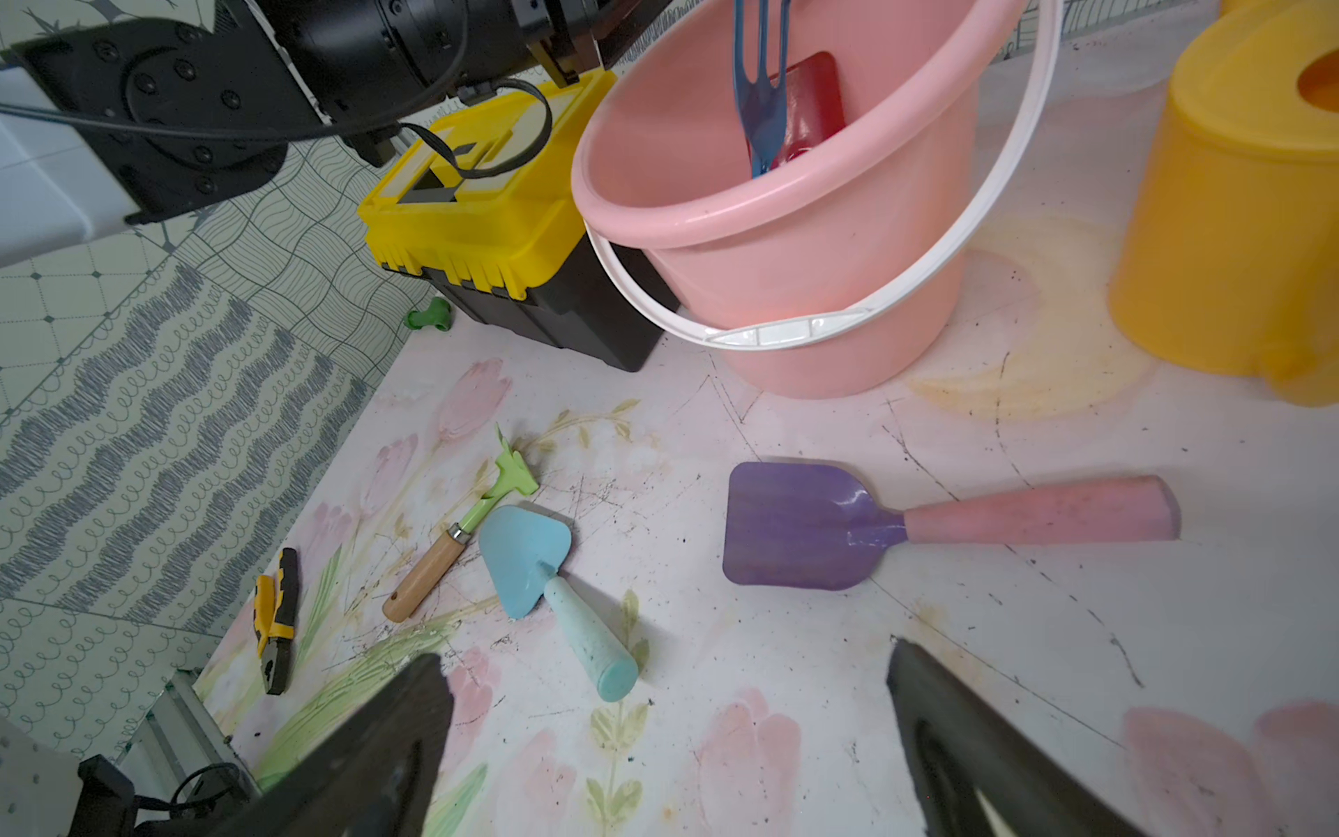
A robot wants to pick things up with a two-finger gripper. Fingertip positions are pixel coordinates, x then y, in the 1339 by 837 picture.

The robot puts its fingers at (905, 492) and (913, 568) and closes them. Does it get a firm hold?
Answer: Yes

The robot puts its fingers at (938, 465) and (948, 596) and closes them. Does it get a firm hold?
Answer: Yes

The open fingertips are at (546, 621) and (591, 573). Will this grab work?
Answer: Yes

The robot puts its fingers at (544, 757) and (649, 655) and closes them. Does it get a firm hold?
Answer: No

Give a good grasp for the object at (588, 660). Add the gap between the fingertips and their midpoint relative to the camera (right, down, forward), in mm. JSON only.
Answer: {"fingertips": [[546, 612], [578, 571]], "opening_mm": 35, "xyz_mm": [-74, 125, 344]}

